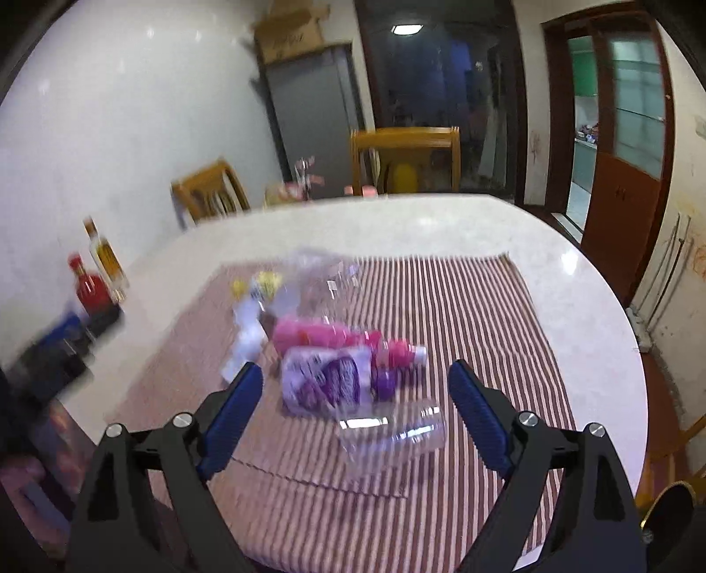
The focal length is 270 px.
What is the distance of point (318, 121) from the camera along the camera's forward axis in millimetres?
1603

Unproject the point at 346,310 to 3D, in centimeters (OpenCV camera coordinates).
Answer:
(-1.6, 2.8, 40.4)

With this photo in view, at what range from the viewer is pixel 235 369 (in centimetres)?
31.4

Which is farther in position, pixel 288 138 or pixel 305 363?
pixel 288 138

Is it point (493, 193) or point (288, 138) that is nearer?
point (288, 138)

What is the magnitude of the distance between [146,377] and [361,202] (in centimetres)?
70.5

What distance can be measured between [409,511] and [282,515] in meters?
0.119

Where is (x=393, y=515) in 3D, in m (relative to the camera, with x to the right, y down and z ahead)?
(0.032, 0.200, 0.177)

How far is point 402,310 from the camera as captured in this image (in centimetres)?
38.7

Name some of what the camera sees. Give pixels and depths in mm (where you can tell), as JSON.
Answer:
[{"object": "pink bottle", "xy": [327, 337], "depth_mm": 298}, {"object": "purple pouch", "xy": [327, 379], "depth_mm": 273}, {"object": "small clear cup", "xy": [393, 434]}]

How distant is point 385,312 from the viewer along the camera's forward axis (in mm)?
389

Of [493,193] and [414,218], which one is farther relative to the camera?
[493,193]

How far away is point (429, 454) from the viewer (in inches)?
8.70

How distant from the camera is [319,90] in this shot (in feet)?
4.754

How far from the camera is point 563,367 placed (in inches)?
10.16

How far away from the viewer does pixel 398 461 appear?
0.203 metres

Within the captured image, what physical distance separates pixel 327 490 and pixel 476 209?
27.04 inches

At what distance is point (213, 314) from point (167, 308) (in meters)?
0.158
